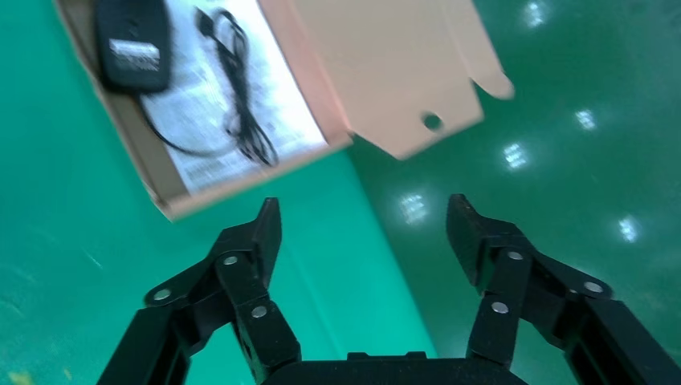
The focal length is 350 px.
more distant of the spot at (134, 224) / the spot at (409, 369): spot at (134, 224)
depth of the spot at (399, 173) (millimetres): 425
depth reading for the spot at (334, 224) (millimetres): 378
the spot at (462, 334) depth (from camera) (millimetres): 425
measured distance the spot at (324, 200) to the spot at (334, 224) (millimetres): 27
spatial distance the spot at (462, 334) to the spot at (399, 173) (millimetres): 210
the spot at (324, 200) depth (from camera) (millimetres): 379
